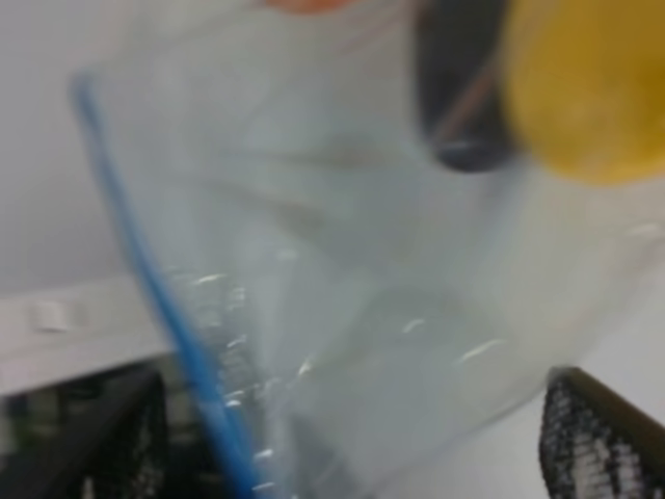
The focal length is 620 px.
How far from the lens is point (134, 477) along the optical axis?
4.27 inches

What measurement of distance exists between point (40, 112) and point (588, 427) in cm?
50.6

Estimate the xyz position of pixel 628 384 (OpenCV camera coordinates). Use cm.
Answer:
(9.9, 4.3, 21.0)

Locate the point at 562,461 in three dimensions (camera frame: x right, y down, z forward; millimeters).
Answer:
(42, 37, 114)

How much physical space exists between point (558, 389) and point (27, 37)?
501 millimetres

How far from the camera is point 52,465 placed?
85 mm

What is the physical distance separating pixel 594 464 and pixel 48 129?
507 millimetres

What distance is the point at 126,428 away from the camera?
4.08 inches

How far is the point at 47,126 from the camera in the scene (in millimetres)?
510

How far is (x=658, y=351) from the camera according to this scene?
19.6 centimetres

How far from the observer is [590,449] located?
0.340ft

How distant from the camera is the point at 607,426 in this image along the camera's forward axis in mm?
98

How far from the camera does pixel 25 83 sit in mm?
498

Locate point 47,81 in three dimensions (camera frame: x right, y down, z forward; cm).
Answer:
(-22.2, -13.5, 49.7)

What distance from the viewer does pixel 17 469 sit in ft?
0.281
